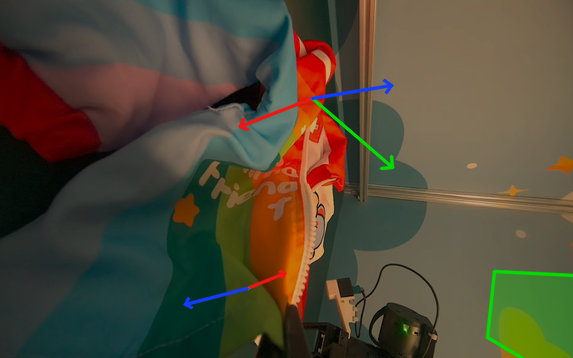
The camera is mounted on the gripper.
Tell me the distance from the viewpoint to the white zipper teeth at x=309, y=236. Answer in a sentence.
The range from the camera to the white zipper teeth at x=309, y=236 is 4.2 inches.
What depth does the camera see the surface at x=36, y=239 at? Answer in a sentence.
From the viewpoint of this photo, the surface at x=36, y=239 is 3.1 inches away.
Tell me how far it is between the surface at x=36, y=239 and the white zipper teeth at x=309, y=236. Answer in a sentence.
The 3D distance between the surface at x=36, y=239 and the white zipper teeth at x=309, y=236 comes to 4.6 inches.
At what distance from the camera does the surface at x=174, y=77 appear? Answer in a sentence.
Relative to the camera, the surface at x=174, y=77 sits at a depth of 5.2 inches.
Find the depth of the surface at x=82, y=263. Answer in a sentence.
Relative to the camera, the surface at x=82, y=263 sits at a depth of 3.3 inches.
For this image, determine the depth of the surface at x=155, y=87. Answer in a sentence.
The camera's distance to the surface at x=155, y=87 comes out to 4.6 inches.
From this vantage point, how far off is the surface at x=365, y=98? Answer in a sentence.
The surface at x=365, y=98 appears at a camera distance of 21.4 inches.
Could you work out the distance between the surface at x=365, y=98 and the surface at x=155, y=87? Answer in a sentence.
The distance of the surface at x=365, y=98 from the surface at x=155, y=87 is about 20.6 inches.
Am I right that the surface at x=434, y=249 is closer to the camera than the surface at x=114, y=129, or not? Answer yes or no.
no
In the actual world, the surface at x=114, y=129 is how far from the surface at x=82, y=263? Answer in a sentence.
The Euclidean distance from the surface at x=114, y=129 to the surface at x=82, y=263 measures 2.3 inches.
